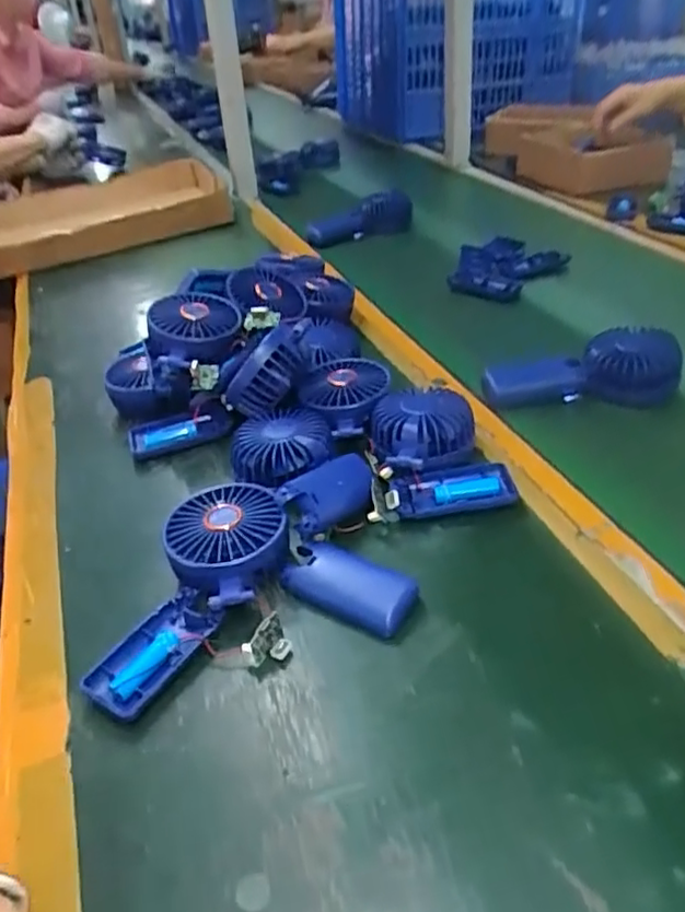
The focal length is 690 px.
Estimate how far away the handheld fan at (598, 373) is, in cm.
66.2
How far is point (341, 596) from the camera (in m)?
0.462
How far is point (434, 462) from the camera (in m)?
0.539
